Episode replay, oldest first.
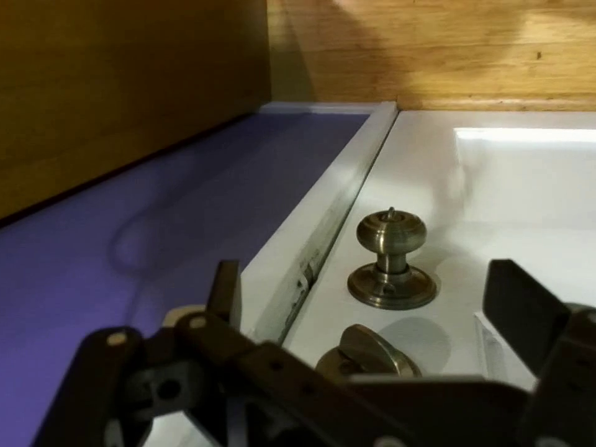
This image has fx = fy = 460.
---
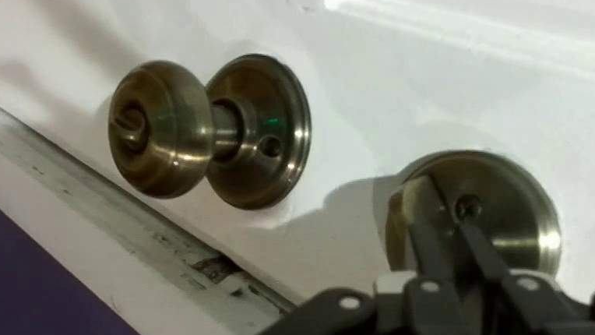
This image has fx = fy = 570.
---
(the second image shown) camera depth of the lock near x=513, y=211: 17.4 cm.
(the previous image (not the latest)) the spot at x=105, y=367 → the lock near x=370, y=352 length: 19.1 cm.
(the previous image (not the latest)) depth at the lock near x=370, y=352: 26.2 cm.
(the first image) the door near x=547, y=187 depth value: 61.6 cm.
